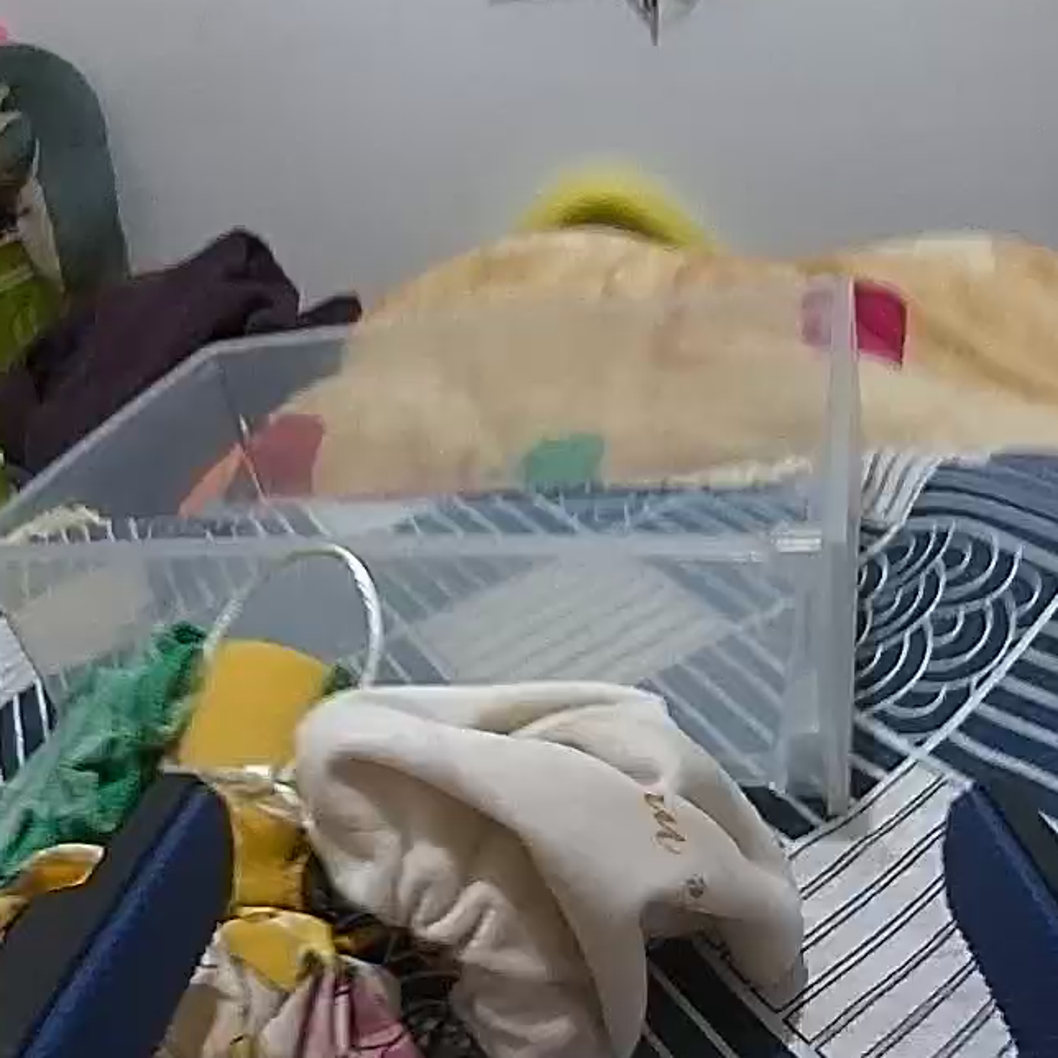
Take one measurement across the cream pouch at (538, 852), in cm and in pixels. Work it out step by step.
Real span: about 5.5 cm
Edges: (435, 944), (677, 729)
Apparent span = sqrt((677 - 435)^2 + (944 - 729)^2) = 324 px
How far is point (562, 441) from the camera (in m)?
0.376
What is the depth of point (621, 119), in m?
1.492
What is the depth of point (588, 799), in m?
0.156
